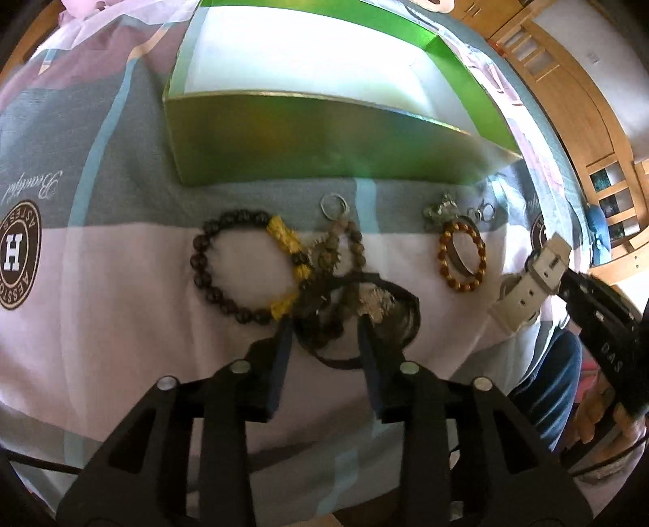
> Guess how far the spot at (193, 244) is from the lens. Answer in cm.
about 12.3 centimeters
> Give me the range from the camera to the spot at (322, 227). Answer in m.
about 0.156 meters
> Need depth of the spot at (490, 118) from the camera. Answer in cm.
about 18.5 centimeters
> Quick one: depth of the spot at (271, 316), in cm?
about 12.9 centimeters
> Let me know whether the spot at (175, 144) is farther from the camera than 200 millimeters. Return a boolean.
false
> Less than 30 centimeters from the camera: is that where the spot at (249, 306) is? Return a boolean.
true
